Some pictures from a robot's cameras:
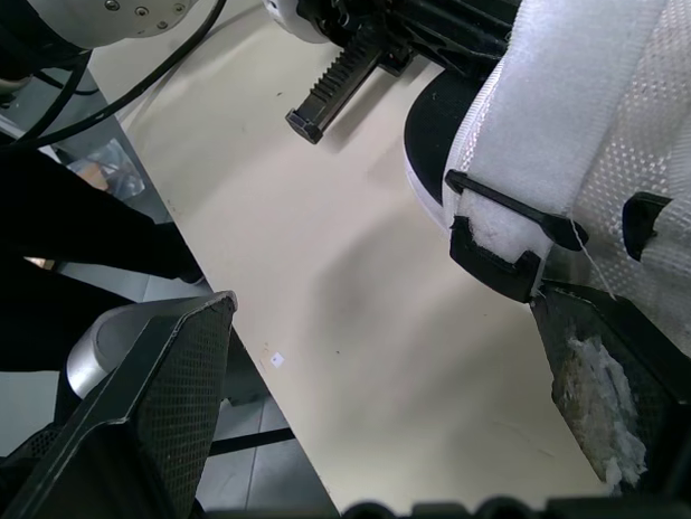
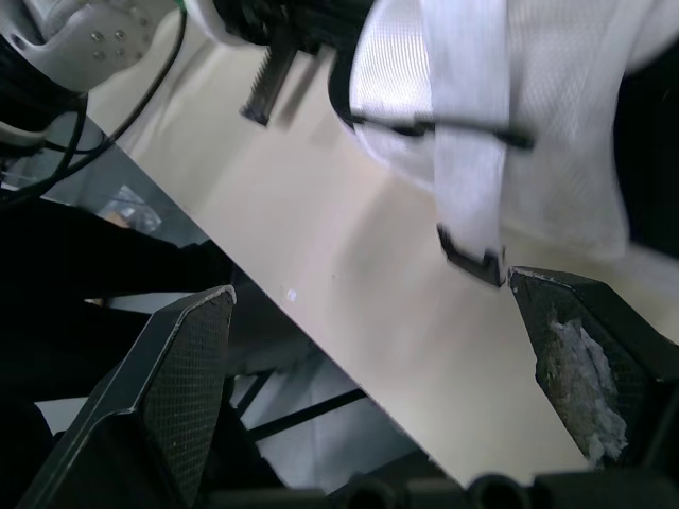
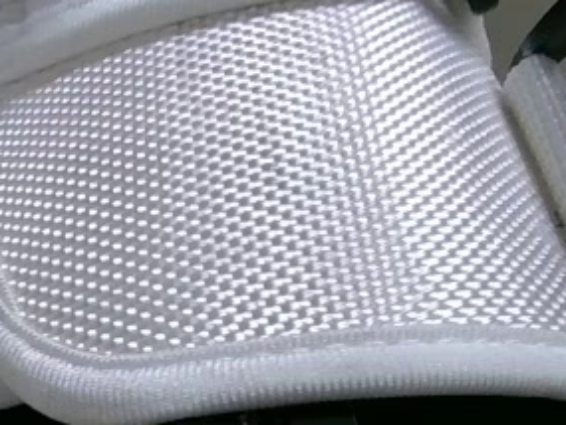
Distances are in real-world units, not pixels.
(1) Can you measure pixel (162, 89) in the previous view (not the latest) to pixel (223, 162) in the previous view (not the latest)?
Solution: About 11.0 cm.
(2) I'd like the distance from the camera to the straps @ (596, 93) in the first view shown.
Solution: The camera is 7.1 cm from the straps @ (596, 93) in the first view shown.
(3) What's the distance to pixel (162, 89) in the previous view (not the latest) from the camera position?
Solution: It's roughly 32.3 cm from the lens.
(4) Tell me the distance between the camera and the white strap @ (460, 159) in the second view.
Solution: 10.1 cm.
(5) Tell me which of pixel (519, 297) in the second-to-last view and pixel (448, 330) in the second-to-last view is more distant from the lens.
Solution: Pixel (448, 330) in the second-to-last view is further away.
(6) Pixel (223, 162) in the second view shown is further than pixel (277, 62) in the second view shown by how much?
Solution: 6.9 cm more distance.
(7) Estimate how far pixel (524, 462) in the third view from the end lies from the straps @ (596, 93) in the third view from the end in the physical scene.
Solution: I get 9.8 cm.
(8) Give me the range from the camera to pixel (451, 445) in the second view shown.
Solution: I'd estimate 15.2 cm.
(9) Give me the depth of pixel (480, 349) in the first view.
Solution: Estimated at 13.7 cm.
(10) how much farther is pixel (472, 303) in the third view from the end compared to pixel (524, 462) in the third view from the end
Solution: It's 2.2 cm deeper.
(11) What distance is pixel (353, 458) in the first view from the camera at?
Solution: Roughly 14.4 cm from the viewpoint.
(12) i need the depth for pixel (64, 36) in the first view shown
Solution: Maybe 19.8 cm.
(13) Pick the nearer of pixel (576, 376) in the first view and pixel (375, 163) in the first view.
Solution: That's pixel (576, 376) in the first view.
